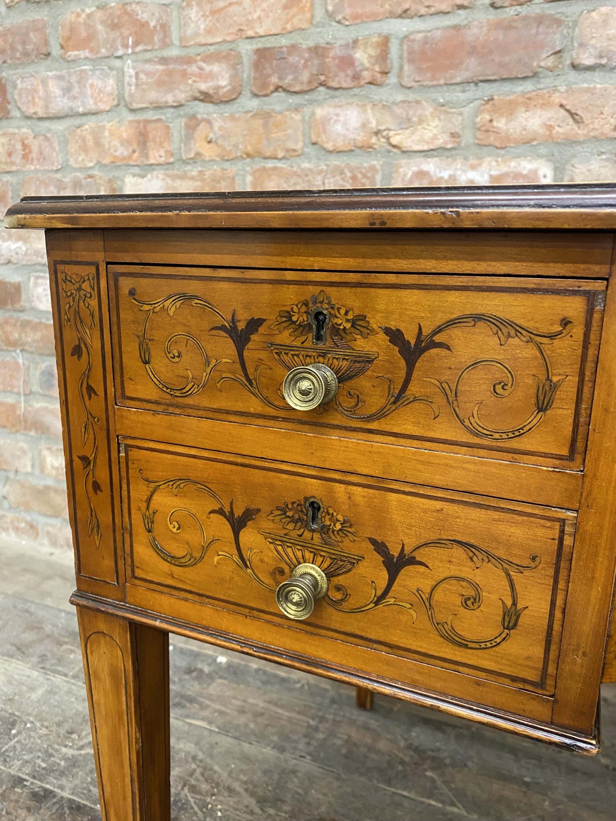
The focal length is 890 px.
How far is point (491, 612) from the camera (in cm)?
68.6
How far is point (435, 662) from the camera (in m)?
0.714
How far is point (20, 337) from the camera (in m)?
1.497
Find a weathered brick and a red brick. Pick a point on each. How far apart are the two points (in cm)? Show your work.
Weathered brick: pixel (482, 50), depth ≈ 104.7 cm
Red brick: pixel (472, 171), depth ≈ 109.8 cm
Gap in the image plane ≈ 12.9 cm
Depth gap = 109.8 - 104.7 = 5.1 cm
Total distance = √(gap in the image plane² + depth gap²) = √(12.9² + 5.1²) = 13.9 cm
